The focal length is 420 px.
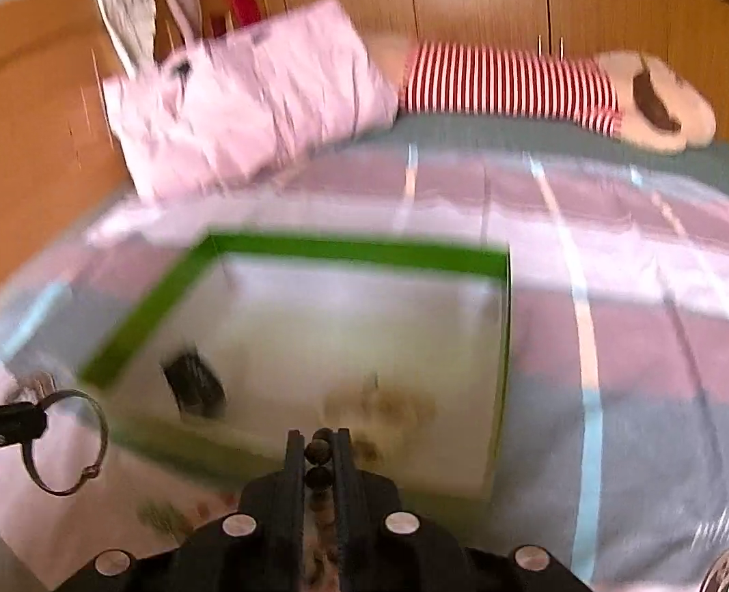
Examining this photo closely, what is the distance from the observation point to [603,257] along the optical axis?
427 mm

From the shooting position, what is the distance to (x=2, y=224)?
468 mm

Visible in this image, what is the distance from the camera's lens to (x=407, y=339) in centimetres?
35.1

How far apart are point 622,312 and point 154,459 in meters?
0.432

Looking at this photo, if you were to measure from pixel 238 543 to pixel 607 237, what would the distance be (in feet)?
1.715

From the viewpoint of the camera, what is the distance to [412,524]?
0.075 meters

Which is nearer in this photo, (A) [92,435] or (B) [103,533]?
(B) [103,533]

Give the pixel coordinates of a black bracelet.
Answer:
[195, 387]

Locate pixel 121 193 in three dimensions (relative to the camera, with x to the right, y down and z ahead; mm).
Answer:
(-474, -215, 718)

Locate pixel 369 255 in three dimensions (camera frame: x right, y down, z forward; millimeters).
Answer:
(5, -35, 359)

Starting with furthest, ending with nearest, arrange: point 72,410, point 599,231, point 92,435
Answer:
point 599,231
point 72,410
point 92,435

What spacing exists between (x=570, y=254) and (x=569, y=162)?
30.6cm

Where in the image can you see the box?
[362, 250]

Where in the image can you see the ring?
[104,431]

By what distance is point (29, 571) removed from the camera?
184mm

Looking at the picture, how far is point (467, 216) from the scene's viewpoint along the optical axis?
0.516 metres

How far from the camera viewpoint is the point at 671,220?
490 millimetres

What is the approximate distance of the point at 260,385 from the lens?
0.323 m

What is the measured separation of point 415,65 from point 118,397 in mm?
946

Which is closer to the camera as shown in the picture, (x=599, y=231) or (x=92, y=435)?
(x=92, y=435)
